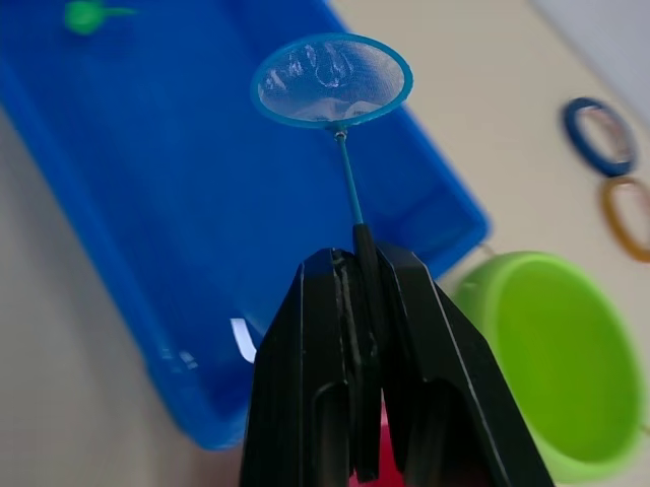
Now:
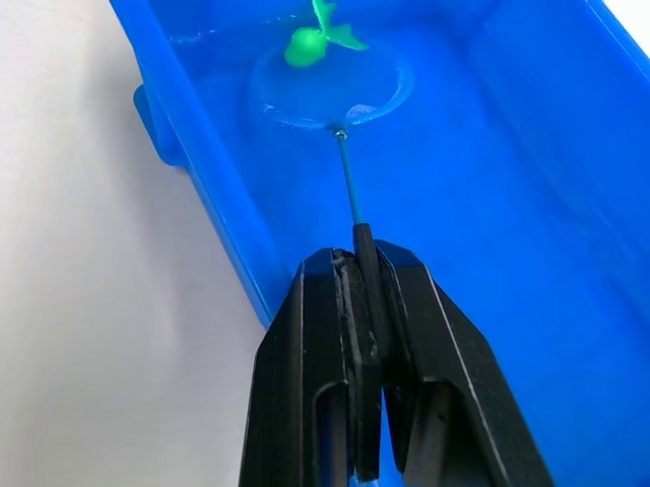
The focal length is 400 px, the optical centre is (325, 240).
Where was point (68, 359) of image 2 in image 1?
out of view
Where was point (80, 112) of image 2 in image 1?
out of view
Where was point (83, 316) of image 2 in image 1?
out of view
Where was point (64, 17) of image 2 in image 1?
out of view
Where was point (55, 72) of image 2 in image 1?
out of view
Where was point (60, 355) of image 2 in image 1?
out of view
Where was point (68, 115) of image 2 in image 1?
out of view
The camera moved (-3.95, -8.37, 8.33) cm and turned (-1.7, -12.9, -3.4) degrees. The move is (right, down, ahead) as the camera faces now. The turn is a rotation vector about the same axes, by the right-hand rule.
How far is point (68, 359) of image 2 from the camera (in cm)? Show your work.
Match in image 1: out of view, so can't triangulate
Depth by eye ≈ 14.9 cm
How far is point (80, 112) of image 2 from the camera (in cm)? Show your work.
Match in image 1: out of view, so can't triangulate
Depth by eye ≈ 18.4 cm
